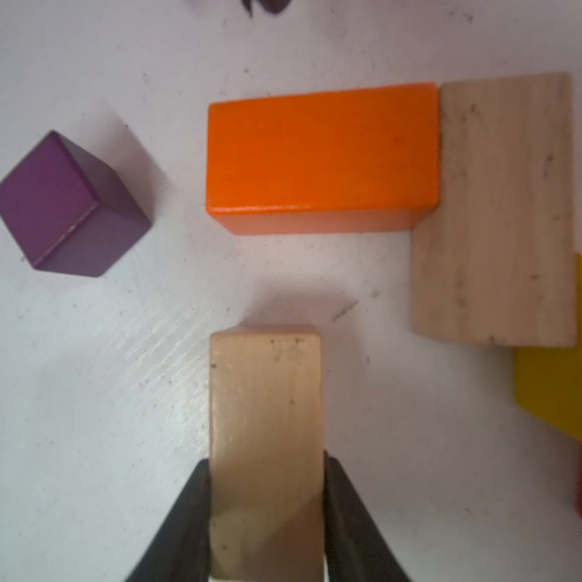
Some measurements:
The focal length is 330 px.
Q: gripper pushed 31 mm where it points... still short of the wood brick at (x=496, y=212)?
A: Nope
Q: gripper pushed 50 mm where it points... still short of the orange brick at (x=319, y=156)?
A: Nope
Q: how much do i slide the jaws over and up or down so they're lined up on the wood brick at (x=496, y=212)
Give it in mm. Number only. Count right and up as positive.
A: 53, 69
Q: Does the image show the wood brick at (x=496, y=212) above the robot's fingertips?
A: Yep
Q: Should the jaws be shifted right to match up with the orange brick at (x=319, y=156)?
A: Yep
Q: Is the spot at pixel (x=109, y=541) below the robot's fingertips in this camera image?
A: Yep
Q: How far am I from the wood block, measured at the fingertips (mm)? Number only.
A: 34
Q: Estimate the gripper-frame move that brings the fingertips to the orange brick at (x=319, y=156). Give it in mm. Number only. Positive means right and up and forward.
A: 11, 79, 28
